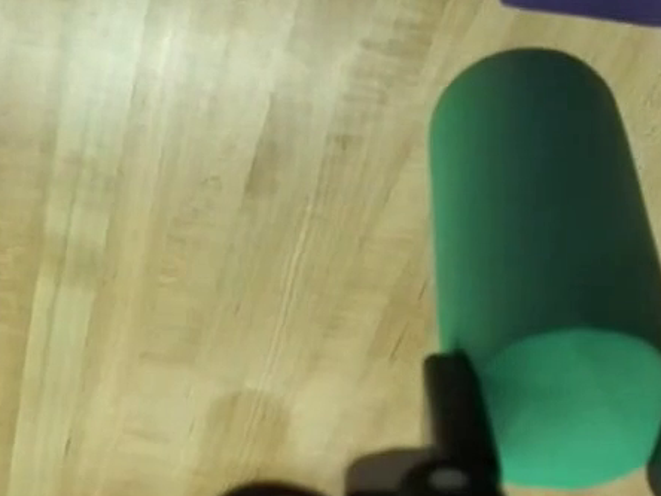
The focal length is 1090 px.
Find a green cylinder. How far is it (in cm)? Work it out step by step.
Location: (551, 288)
Edges: (436, 291), (655, 247)
Apparent span = sqrt((655 - 436)**2 + (291 - 247)**2) = 223 px
Real span ~ 3.5 cm
Distance = focal length * real span / apparent span = 1090 * 3.5 / 223 = 17.1 cm
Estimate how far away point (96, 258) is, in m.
0.493
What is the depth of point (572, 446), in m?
0.163
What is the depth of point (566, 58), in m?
0.204
